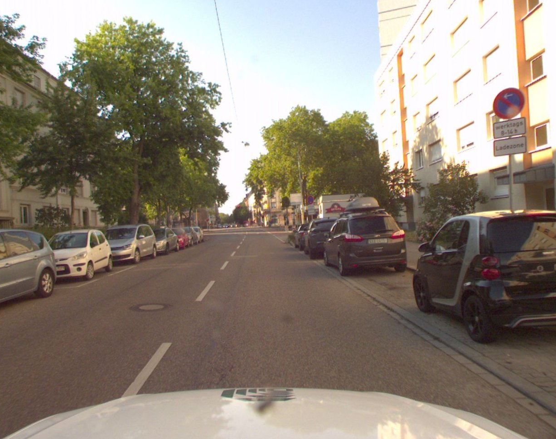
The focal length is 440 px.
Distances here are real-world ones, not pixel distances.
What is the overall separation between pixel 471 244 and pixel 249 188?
232 ft

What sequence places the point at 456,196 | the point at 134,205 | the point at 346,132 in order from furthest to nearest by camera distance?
1. the point at 346,132
2. the point at 134,205
3. the point at 456,196

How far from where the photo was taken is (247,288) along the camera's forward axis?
10.2 meters

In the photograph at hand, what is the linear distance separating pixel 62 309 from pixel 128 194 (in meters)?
27.8

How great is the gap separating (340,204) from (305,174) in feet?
34.0

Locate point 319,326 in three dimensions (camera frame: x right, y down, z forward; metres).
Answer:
(0.58, 1.54, 6.40)

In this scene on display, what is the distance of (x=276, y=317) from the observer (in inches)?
276

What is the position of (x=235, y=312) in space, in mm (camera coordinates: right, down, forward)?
(-746, 1566, 7481)

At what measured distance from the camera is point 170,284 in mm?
11052

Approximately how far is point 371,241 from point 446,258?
5821mm

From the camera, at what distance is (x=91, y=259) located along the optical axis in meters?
12.9

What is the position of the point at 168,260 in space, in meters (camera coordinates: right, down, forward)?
(-4.92, 1.78, 19.31)

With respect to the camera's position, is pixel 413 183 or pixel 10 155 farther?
pixel 413 183

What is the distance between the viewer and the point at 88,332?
6.10m

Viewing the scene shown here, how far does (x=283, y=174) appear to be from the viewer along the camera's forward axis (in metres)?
63.2

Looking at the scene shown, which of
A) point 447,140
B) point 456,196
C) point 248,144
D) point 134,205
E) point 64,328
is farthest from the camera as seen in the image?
point 248,144

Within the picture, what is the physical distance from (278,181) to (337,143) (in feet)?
41.7

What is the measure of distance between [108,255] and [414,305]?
430 inches

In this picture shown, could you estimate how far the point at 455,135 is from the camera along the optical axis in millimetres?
26233

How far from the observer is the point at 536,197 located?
62.3ft

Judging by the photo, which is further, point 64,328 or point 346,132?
point 346,132

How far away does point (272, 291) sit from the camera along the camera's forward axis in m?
9.81

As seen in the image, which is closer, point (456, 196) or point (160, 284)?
point (160, 284)
